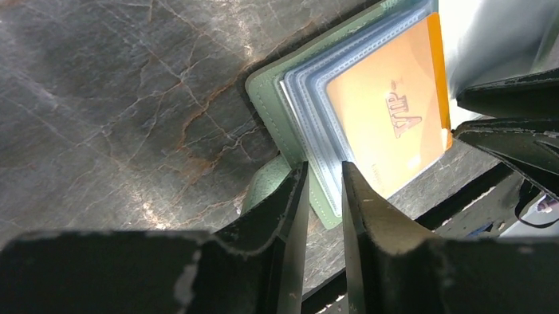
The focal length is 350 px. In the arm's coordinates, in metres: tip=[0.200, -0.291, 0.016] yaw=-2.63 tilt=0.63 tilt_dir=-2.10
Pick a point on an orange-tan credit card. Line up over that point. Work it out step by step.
Orange-tan credit card: at (387, 96)
Spot straight below the gripper: (324, 168)
Gap right in the image ~ 0.028 m
Gap up in the image ~ 0.029 m
Image right, in the arm's axes = (cos(yaw), sin(yaw)) = (cos(-2.63), sin(-2.63)) = (-0.872, -0.490)
Image up, in the arm's axes = (-sin(yaw), cos(yaw)) = (0.490, -0.872)
Move = gap right * image right + gap up * image up = 0.028 * (-0.872, -0.490) + 0.029 * (0.490, -0.872) = (-0.010, -0.039) m
New position = tip + move = (0.200, -0.291) + (-0.010, -0.039) = (0.190, -0.330) m
Length of the move = sqrt((-0.010)**2 + (-0.039)**2) = 0.040 m
Lined up before moving (within 0.02 m)? 0.040 >= 0.02, so no
